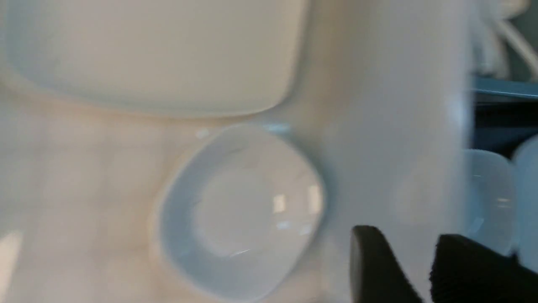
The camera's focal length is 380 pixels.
Determine whether the plate @ (241, 204) is narrower than 9 cm.
Answer:
no
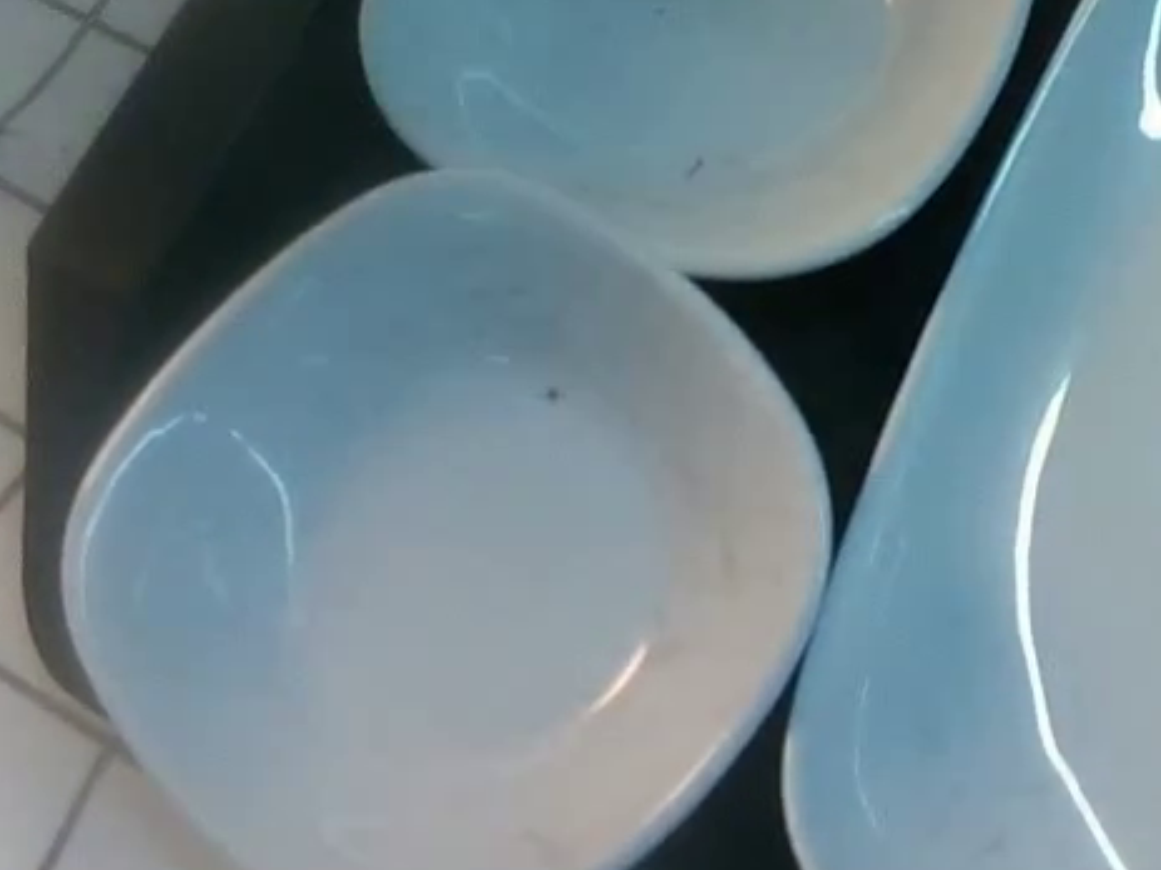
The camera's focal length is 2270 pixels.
Determine whether the dish @ (442, 567) is narrower than 5 cm.
Answer:
no
